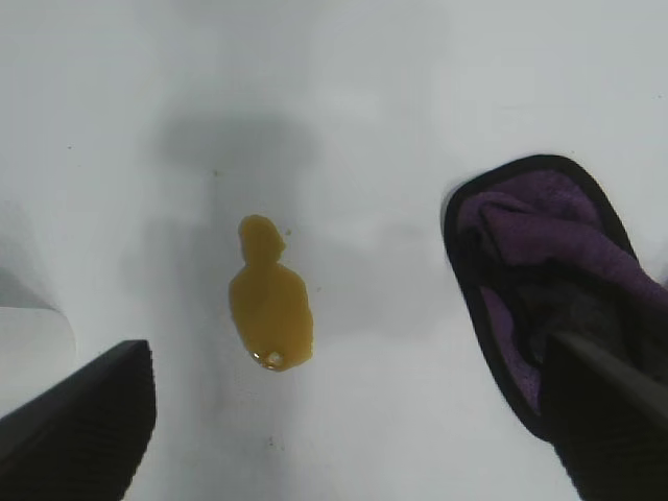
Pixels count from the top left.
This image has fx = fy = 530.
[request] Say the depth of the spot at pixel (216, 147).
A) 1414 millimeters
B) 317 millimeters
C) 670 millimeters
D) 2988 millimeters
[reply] B
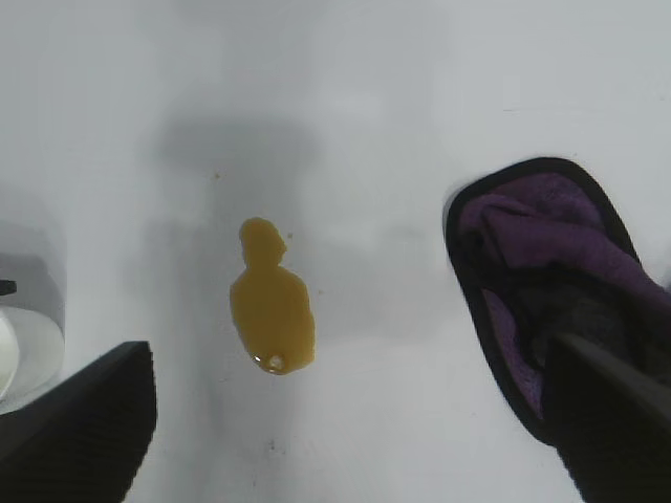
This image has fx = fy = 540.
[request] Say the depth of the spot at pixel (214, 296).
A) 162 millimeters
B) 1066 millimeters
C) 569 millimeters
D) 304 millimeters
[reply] D
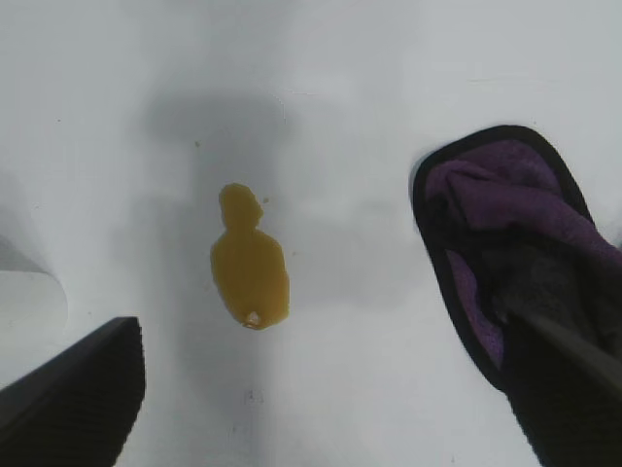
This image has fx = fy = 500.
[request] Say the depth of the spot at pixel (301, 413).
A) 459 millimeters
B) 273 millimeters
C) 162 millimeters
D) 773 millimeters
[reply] B
